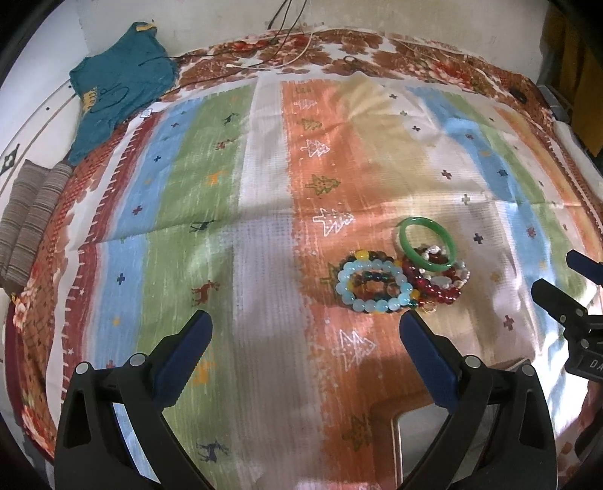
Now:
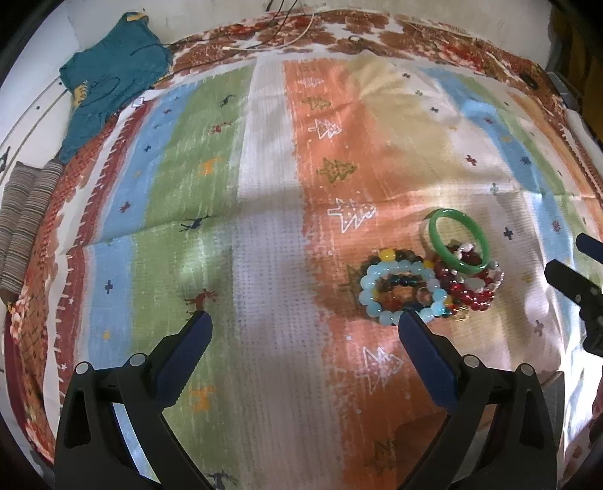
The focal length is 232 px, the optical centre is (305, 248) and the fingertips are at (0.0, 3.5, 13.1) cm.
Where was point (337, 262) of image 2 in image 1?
[319, 260]
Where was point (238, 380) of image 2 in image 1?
[234, 355]
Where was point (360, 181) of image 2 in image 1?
[341, 194]
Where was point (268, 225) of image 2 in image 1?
[263, 229]
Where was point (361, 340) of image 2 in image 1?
[338, 324]
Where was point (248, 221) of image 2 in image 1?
[247, 225]
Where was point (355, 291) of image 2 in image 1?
[333, 284]
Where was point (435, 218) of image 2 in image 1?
[405, 225]
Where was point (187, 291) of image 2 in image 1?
[194, 281]
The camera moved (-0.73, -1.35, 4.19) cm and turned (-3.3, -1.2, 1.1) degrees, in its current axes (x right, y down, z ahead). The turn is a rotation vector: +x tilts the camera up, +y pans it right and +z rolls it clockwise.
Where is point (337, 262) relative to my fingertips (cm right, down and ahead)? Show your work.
Match in image 1: (319, 260)
Lens distortion: small
Without the rotation = (319, 260) rotated by (3.3, 1.2, -1.1) degrees = (324, 246)
Shift in y = 246 - 262 = -16 px
Pixels from centre = 246 - 248 = -2 px
Depth = (focal length * move down - pixels from centre * move ahead) / shift = (232 * (-1.35) - (-2) * 4.19) / (-16) = (-313.2 - (-8.38)) / (-16) = -304.82 / (-16) = 19.1 cm
Right of the camera = (x - centre x) * depth / focal length = (337 - 305) * 19.1 / 232 = 2.6 cm
Down from the camera = (y - centre y) * depth / focal length = (262 - 248) * 19.1 / 232 = 1.2 cm
Offset = (right, down, depth) - fingertips = (2.6, 1.2, 19.1) - (0.0, 3.5, 13.1) = (2.6, -2.3, 6.0) cm
Would the fingertips close on that exact spot? no
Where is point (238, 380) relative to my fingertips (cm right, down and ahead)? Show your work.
Match in image 1: (234, 355)
Lens distortion: too large to triangulate
Estimated depth ~ 14.9 cm
Right of the camera ~ -5.1 cm
Down from the camera ~ 9.9 cm
Offset = (right, down, depth) - fingertips = (-5.1, 9.9, 14.9) - (0.0, 3.5, 13.1) = (-5.1, 6.4, 1.8) cm
Would the fingertips close on that exact spot? no
